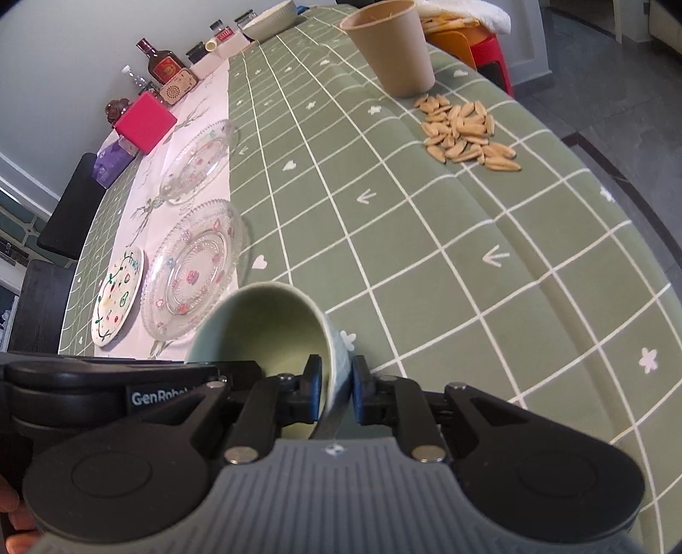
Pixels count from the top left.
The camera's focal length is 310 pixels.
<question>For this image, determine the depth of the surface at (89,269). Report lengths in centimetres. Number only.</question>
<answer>51.5</answer>
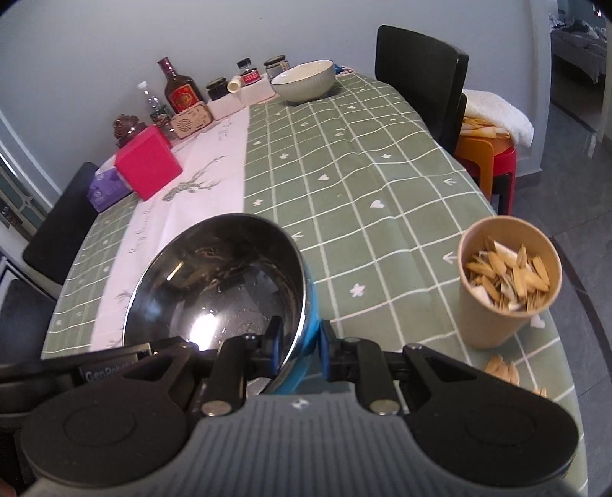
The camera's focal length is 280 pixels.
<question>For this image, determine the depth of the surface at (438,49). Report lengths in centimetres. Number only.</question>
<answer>30.6</answer>
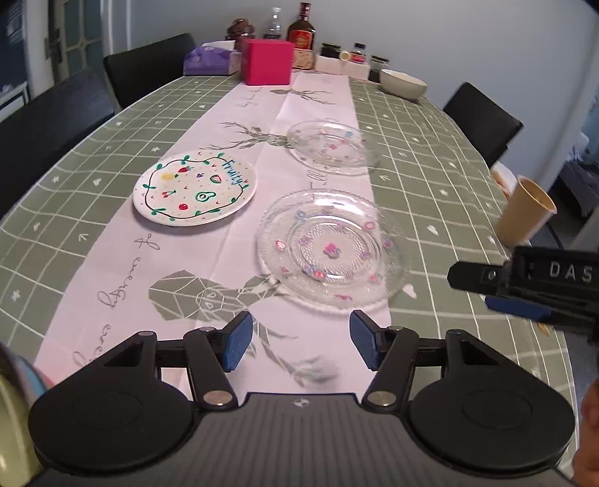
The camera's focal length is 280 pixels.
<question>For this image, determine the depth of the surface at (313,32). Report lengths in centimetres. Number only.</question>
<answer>75.7</answer>
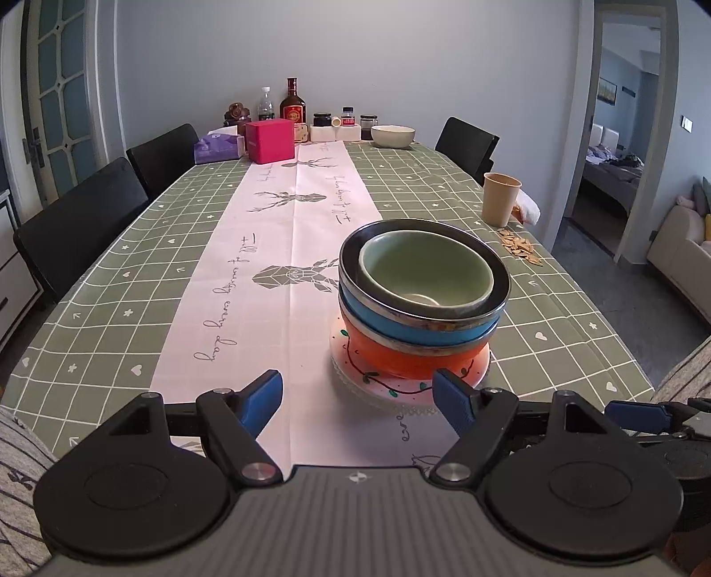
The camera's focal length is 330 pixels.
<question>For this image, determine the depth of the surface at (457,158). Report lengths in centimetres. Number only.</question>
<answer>94.3</answer>
